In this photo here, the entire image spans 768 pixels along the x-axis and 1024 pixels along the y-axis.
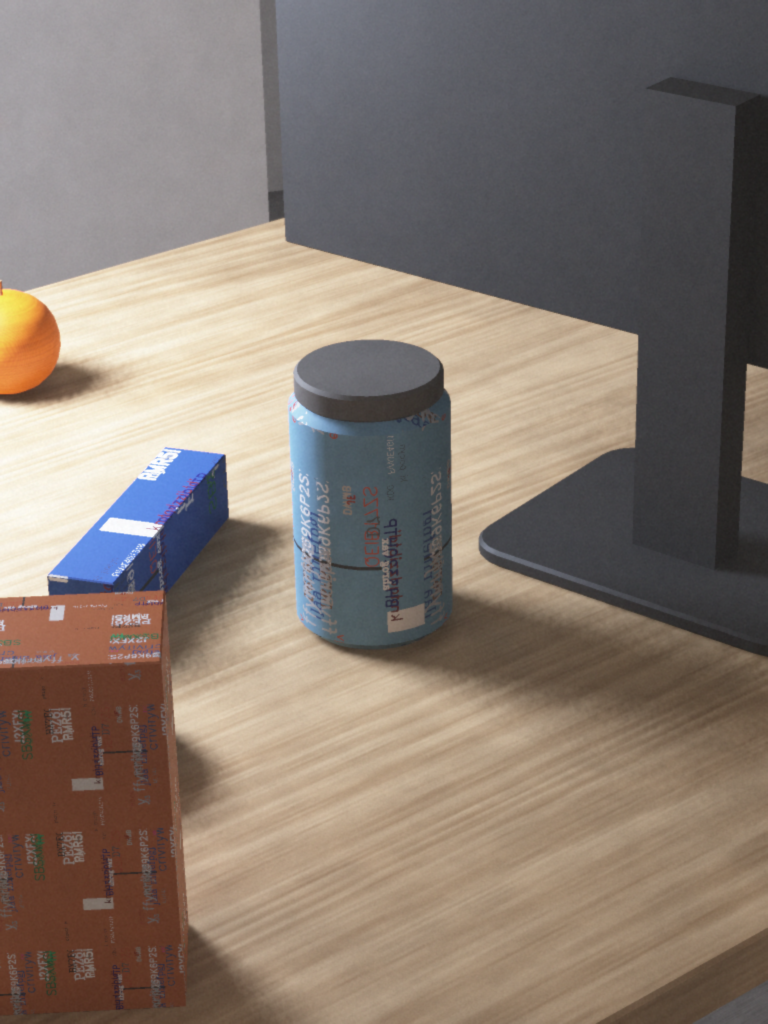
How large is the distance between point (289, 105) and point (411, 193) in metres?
0.100

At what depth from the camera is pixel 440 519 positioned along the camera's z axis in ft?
4.279

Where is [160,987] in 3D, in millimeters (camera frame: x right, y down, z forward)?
(-96, 204, 1046)

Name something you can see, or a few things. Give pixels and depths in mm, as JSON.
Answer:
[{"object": "box", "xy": [150, 528], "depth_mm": 1364}]

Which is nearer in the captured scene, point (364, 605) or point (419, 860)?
point (419, 860)

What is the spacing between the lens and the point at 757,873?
113.1 centimetres

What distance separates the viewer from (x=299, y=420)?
1.278 meters

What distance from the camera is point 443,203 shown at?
1436 mm

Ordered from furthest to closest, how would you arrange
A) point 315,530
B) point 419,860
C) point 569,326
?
point 569,326 > point 315,530 > point 419,860

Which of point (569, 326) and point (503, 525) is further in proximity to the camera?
point (569, 326)

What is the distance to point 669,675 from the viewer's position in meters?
1.293

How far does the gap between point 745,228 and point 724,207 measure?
0.075ft

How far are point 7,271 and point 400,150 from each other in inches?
72.02

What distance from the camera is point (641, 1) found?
1298 mm

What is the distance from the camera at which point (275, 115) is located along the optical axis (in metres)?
4.630

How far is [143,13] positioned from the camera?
125.69 inches

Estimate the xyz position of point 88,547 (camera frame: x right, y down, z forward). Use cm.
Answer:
(-16.3, 2.0, 134.5)

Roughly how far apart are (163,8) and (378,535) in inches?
81.03
